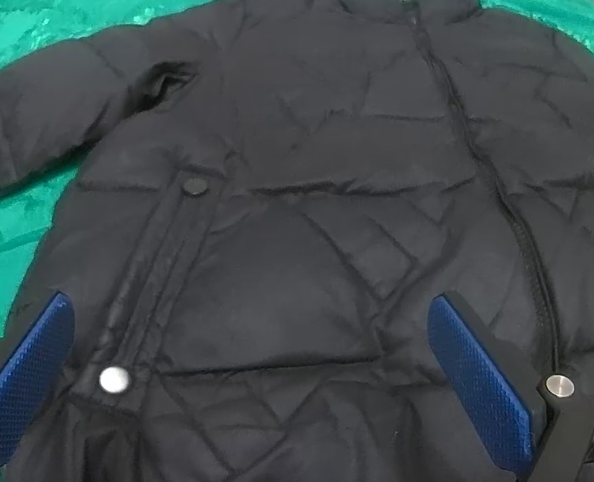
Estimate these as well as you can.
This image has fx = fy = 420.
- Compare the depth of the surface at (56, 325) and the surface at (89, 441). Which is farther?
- the surface at (89, 441)
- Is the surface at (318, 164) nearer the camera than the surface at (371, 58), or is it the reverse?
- the surface at (318, 164)
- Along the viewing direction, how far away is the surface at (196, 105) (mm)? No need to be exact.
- 281 mm
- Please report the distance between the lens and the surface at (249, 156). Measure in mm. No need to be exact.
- 251 mm
